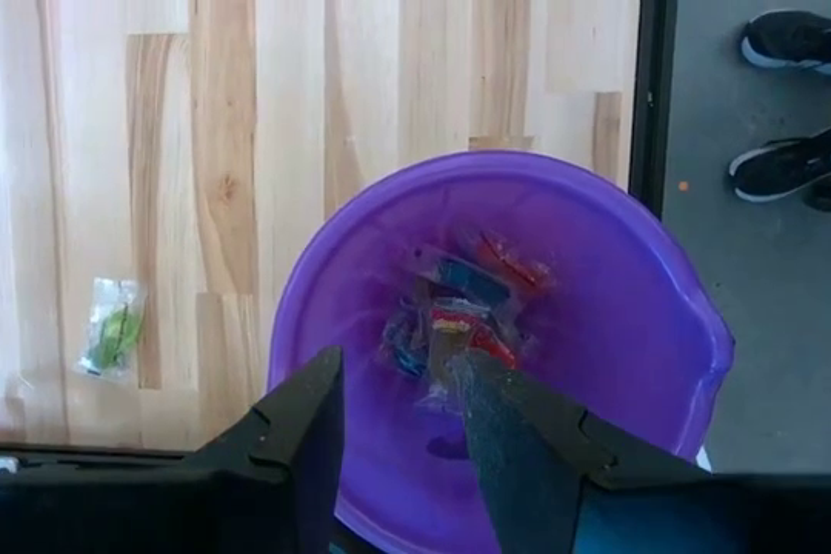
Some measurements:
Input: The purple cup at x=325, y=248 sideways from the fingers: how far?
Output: 23 millimeters to the left
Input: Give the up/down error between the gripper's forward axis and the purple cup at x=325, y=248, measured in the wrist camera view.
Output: 3 millimeters up
